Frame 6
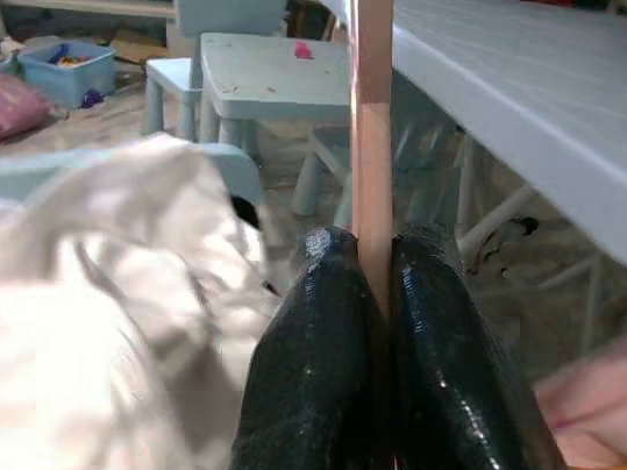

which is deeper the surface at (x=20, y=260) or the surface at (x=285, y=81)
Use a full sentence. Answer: Of the surface at (x=20, y=260) and the surface at (x=285, y=81), the more distant from the viewpoint is the surface at (x=285, y=81).
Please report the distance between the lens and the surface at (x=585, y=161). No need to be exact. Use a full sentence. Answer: Looking through the camera, the surface at (x=585, y=161) is about 11 in away.
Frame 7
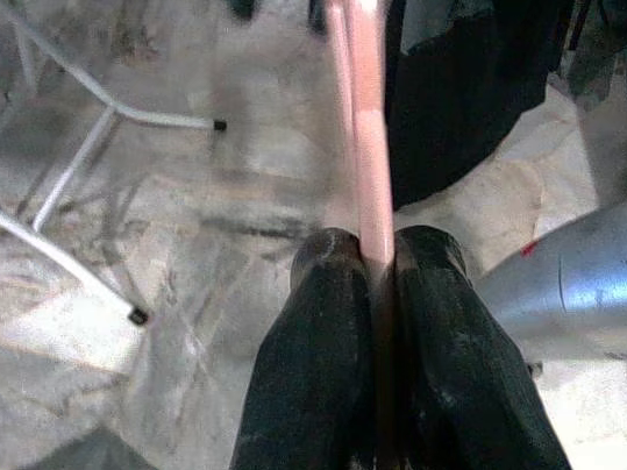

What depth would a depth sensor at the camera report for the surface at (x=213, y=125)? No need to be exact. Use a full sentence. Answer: The surface at (x=213, y=125) sits 44 in from the camera.
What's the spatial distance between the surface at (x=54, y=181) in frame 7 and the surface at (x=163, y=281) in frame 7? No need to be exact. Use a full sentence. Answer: The distance of the surface at (x=54, y=181) in frame 7 from the surface at (x=163, y=281) in frame 7 is about 15 in.
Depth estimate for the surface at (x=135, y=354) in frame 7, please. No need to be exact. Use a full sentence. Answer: The surface at (x=135, y=354) in frame 7 lies at roughly 34 in from the camera.
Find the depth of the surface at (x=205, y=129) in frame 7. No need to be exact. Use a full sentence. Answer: The surface at (x=205, y=129) in frame 7 sits 45 in from the camera.
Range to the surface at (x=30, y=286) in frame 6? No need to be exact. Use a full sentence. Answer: The range from the camera to the surface at (x=30, y=286) in frame 6 is 8 in.
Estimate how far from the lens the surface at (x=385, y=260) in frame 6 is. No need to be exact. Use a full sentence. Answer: The distance between the lens and the surface at (x=385, y=260) in frame 6 is 3 in.
